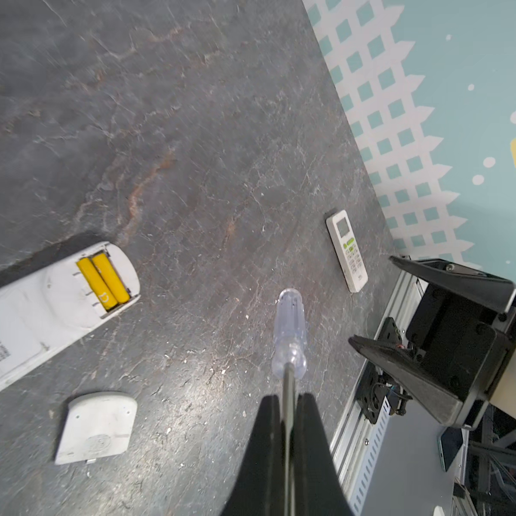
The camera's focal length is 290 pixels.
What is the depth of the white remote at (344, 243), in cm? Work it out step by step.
Actual size ≈ 13.8 cm
Edges: (335, 214), (360, 289)
Size in the image = √((360 - 335)² + (289 - 214)²) = 79 px
Depth = focal length × actual size / size in the image = 290 × 13.8 / 79 = 50.7 cm
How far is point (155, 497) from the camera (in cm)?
25.3
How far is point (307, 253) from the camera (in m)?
0.46
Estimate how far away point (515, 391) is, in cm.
18.5
